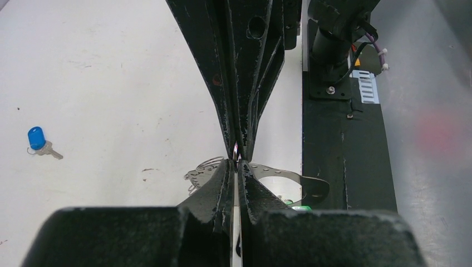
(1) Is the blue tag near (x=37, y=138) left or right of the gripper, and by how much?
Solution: left by 33 cm
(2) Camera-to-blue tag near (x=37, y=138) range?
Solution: 39 cm
